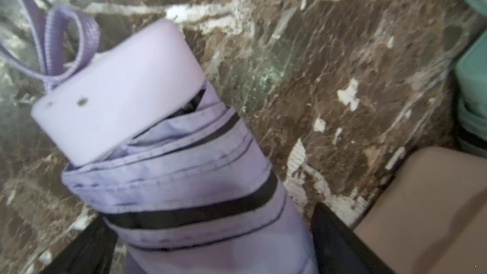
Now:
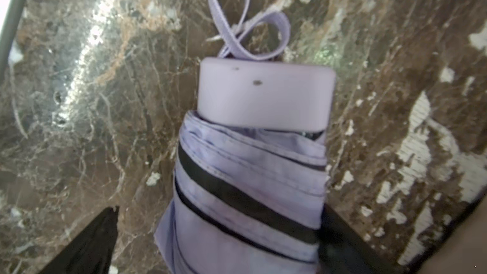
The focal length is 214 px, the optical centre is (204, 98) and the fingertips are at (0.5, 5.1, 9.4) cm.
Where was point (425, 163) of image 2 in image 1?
[302, 205]
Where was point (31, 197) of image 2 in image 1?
out of view
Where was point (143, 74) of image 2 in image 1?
out of view
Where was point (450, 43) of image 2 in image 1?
[321, 96]
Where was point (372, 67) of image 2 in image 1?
[251, 112]
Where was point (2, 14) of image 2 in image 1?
out of view
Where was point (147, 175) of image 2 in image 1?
out of view
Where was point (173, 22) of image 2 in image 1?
[7, 39]
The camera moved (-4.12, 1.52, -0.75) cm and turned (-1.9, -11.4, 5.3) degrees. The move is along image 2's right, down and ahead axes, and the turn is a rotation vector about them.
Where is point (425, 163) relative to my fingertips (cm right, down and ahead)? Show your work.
Match in image 1: (302, 205)
Lens distortion: small
With the camera's turn undone = (302, 205) rotated by (1.9, 11.4, -5.3) degrees = (368, 197)
Parallax in x = 368 - 425 = -57 px
Pixels from centre = 368 - 204 = 164 px
Depth = (focal length × move right - pixels from centre × move ahead) / parallax = (214 × (-4.12) - 164 × (-0.75)) / (-57) = (-881.68 - (-123)) / (-57) = -758.68 / (-57) = 13.3 cm
Right of the camera ≈ 13.8 cm
Down from the camera ≈ 3.8 cm
From the fingertips = (right, down, depth) - fingertips = (13.8, 3.8, 13.3) - (0.5, 5.1, 9.4) = (13.3, -1.3, 3.9) cm
Is that point where the fingertips would close? no
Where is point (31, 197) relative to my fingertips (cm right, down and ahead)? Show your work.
Match in image 1: out of view, so can't triangulate
Depth ≈ 11.1 cm
Right of the camera ≈ -9.0 cm
Down from the camera ≈ 4.8 cm
From the fingertips = (right, down, depth) - fingertips = (-9.0, 4.8, 11.1) - (0.5, 5.1, 9.4) = (-9.5, -0.3, 1.7) cm
Is that point where the fingertips would close? no
